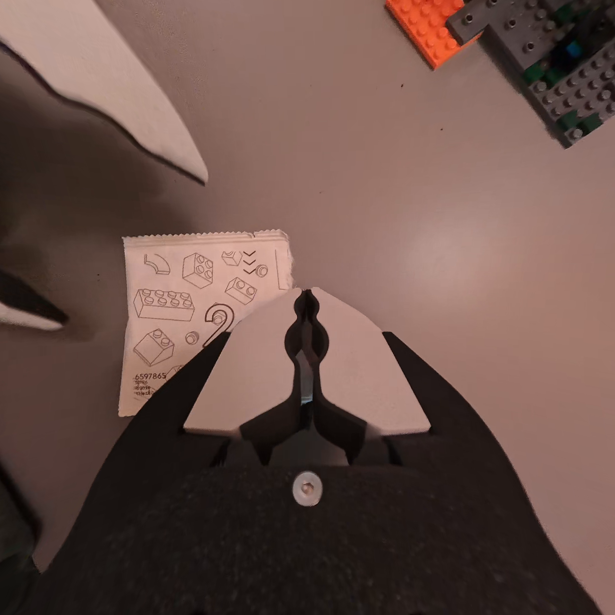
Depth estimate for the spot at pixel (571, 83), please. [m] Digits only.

0.14

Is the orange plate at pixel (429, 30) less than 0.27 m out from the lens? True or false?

True.

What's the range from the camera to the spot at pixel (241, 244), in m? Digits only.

0.15

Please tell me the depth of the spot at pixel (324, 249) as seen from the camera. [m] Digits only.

0.15

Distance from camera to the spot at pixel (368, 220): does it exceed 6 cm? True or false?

True.

